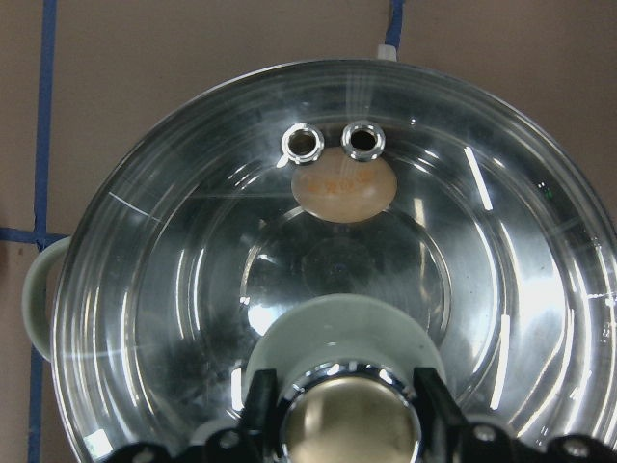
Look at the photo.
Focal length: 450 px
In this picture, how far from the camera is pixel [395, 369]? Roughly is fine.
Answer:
13 cm
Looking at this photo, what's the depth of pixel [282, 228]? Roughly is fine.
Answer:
28 cm
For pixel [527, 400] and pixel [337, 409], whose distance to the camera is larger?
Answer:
pixel [527, 400]
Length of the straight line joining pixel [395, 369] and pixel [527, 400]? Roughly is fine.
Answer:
13 cm
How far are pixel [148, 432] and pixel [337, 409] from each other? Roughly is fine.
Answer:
13 cm
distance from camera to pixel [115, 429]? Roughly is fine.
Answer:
20 cm
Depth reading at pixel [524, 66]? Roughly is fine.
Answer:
30 cm
